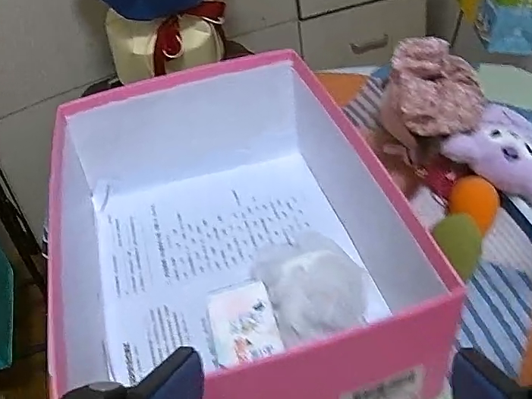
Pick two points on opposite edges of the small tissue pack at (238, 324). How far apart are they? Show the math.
Real size ≈ 4.4 cm
Edge pixels: (210, 333), (274, 314)
Size in the image = √((274 - 210)² + (333 - 314)²) = 67 px
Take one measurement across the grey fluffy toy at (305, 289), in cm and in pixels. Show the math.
Real size ≈ 6.2 cm
Edge pixels: (271, 303), (361, 267)
Size in the image = √((361 - 271)² + (303 - 267)²) = 97 px
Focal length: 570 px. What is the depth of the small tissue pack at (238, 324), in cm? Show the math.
Depth = focal length × real size / size in the image = 570 × 4.4 / 67 = 37.4 cm
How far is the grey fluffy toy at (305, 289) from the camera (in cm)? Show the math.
Depth = focal length × real size / size in the image = 570 × 6.2 / 97 = 36.4 cm
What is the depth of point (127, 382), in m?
0.353
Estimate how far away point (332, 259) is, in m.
0.363
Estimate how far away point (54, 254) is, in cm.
29.9
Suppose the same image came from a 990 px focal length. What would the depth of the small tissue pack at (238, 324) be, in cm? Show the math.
Depth = focal length × real size / size in the image = 990 × 4.4 / 67 = 65.0 cm
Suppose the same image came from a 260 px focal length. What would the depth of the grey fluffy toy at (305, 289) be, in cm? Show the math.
Depth = focal length × real size / size in the image = 260 × 6.2 / 97 = 16.6 cm
